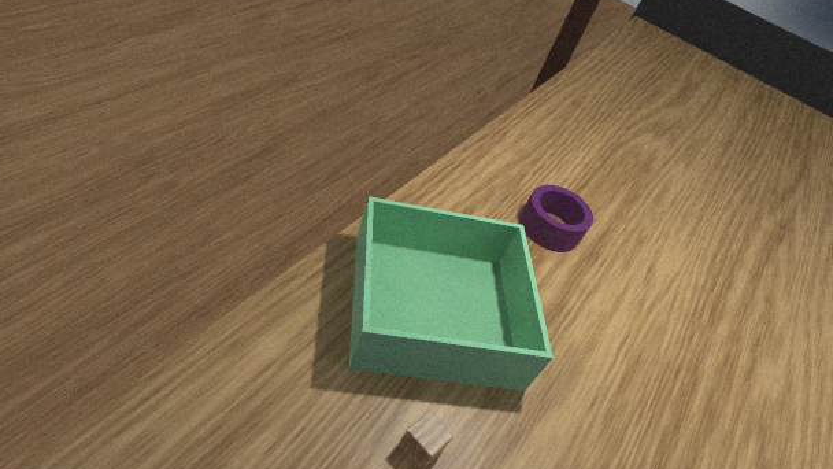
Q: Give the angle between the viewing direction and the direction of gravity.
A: ~47°
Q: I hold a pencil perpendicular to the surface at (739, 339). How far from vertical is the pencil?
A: ~0°
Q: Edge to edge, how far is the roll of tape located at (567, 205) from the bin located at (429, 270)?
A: ~8.1 centimetres
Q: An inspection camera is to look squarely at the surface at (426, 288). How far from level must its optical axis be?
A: ~90°
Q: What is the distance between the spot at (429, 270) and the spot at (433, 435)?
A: ~25.9 centimetres
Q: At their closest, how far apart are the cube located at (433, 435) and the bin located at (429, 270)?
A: ~5.9 centimetres
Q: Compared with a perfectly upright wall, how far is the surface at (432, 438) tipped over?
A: ~90°
